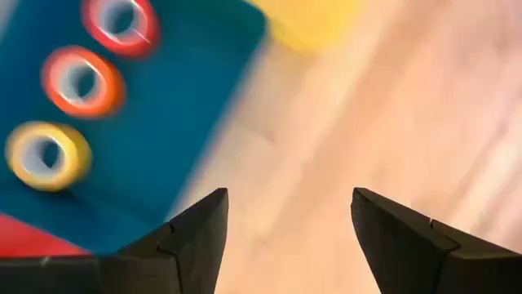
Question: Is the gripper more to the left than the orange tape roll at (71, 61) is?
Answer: nope

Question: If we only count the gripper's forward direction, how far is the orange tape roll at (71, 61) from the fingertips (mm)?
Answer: 163 mm

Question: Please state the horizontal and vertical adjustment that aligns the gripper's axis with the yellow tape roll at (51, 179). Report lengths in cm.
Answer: 21.5 cm to the left / 5.7 cm down

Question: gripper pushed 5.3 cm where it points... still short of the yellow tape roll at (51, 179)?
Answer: yep

